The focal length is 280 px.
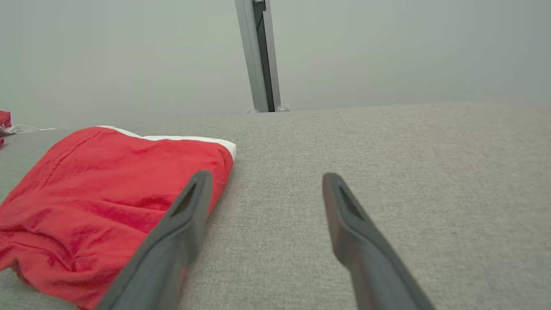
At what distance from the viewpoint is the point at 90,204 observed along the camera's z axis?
19.5 cm

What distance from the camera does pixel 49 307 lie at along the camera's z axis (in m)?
0.180

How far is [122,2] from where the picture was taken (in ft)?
2.068

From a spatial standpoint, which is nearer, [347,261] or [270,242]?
[347,261]

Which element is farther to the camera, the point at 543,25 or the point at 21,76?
the point at 21,76

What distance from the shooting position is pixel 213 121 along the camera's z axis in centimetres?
41.3

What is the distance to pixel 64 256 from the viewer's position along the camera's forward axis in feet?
0.543

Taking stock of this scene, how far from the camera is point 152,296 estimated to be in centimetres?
6.2

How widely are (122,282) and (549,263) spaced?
0.232m

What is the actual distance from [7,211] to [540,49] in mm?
868

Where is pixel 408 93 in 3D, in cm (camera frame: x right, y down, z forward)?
(30.9, -14.4, 66.2)

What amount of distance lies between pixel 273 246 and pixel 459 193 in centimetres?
15.4

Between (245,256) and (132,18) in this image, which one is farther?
(132,18)

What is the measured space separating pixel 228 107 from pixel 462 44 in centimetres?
54.4

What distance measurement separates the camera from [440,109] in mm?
373

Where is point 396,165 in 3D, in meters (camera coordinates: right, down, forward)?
(0.113, 0.009, 0.264)

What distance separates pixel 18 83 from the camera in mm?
767
